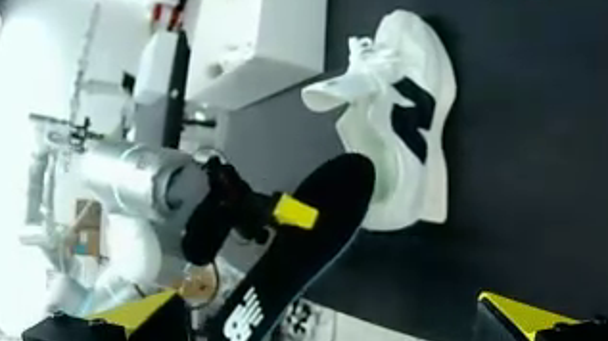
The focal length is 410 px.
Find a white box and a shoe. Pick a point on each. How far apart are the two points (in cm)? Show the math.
White box: pixel (259, 25), depth ≈ 64.6 cm
Shoe: pixel (396, 87), depth ≈ 47.4 cm
Gap in the image plane ≈ 23.9 cm
Depth gap = 64.6 - 47.4 = 17.2 cm
Straight-line distance = √(gap in the image plane² + depth gap²) = √(23.9² + 17.2²) = 29.4 cm
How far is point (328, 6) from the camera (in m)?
0.742
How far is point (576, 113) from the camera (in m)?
0.357
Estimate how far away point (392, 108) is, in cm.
45.8
